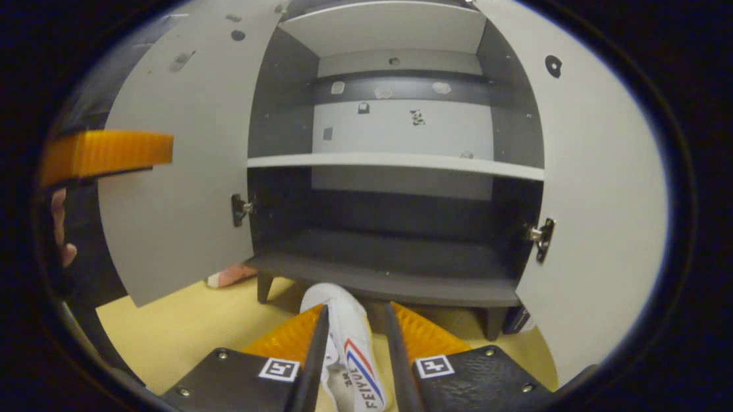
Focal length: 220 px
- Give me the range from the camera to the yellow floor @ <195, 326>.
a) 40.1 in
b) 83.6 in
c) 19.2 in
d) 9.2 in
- d
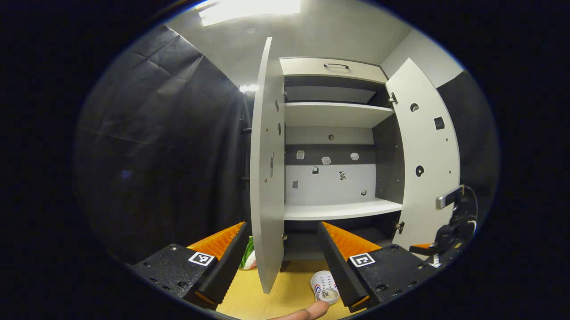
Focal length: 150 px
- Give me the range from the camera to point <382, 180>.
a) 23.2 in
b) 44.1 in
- a
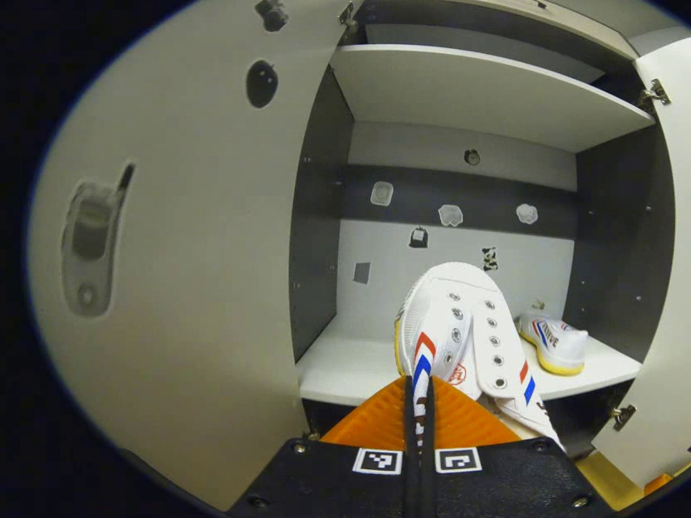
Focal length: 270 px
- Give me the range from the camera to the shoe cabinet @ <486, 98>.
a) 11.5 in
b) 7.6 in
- a
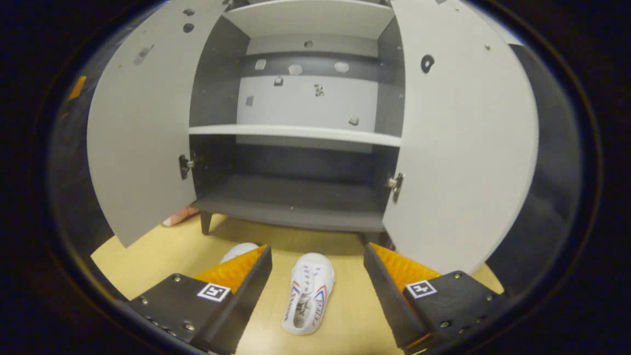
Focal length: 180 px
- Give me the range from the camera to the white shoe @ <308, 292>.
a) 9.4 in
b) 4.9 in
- a
